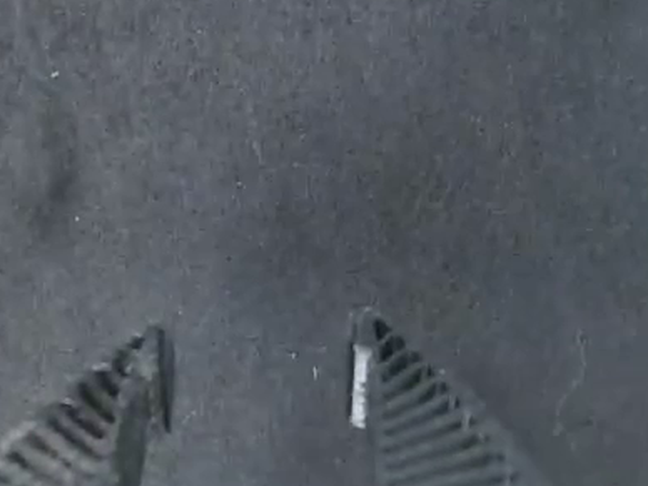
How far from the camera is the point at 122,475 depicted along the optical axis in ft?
0.331

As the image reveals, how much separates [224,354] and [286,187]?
40mm

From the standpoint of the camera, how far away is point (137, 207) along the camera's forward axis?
6.45 inches

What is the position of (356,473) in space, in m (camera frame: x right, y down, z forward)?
(0.007, 0.054, 0.180)

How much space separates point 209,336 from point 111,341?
0.022 m

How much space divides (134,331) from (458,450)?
88 millimetres

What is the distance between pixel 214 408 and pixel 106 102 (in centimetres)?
7.3

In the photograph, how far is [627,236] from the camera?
19.2cm

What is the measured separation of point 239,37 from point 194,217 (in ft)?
0.135

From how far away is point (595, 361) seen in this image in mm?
192

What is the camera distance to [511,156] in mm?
184

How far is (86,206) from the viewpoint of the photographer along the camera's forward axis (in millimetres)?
161

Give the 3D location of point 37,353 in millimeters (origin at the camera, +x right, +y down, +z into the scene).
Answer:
(-63, 24, 161)

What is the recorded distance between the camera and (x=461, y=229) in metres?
0.182

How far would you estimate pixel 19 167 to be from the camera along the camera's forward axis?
0.157 m

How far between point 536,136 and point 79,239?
10.8cm

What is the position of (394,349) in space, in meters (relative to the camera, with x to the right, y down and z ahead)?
(0.011, 0.017, 0.121)

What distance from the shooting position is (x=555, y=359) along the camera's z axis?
0.190 meters
